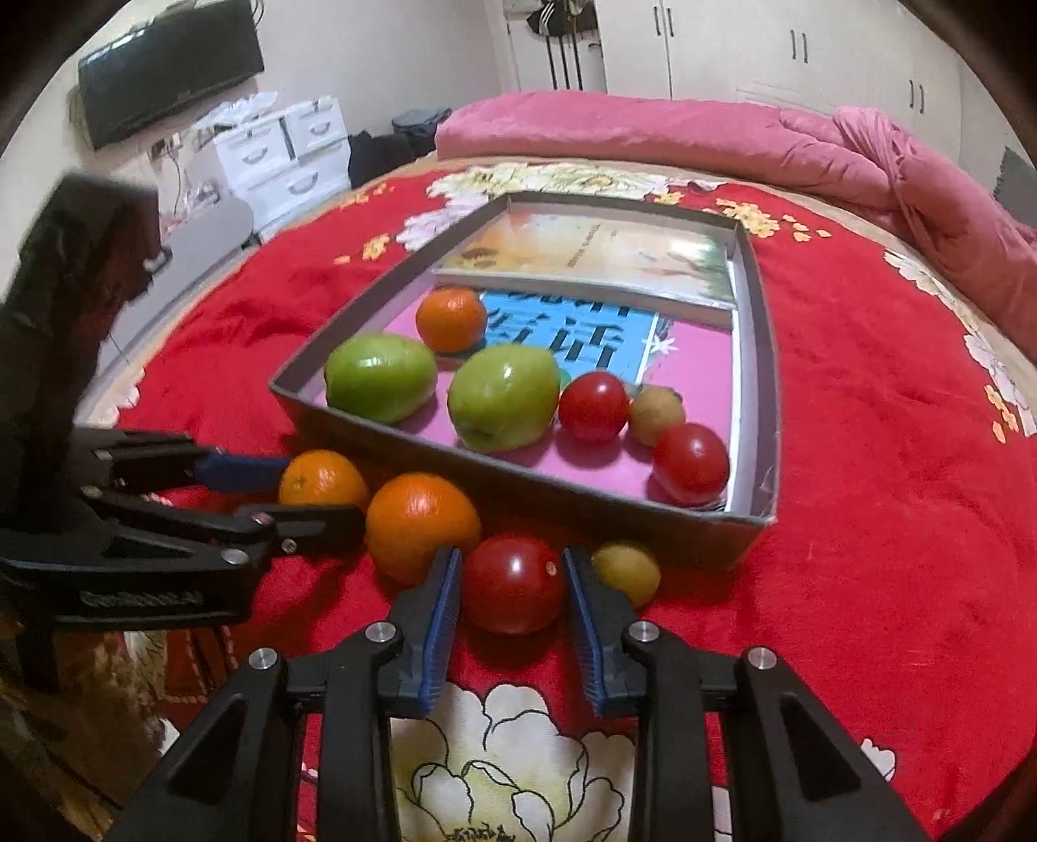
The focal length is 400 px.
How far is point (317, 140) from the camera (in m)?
1.005
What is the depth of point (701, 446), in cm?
12.6
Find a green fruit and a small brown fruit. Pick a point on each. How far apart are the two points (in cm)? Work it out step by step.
Green fruit: pixel (502, 399), depth ≈ 14.2 cm
Small brown fruit: pixel (656, 410), depth ≈ 14.7 cm
Gap in the image plane ≈ 6.0 cm
Depth gap = 14.7 - 14.2 = 0.5 cm
Straight-line distance = √(gap in the image plane² + depth gap²) = √(6.0² + 0.5²) = 6.0 cm
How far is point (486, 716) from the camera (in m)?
0.109
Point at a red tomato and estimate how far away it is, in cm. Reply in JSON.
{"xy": [512, 577], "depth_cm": 10.5}
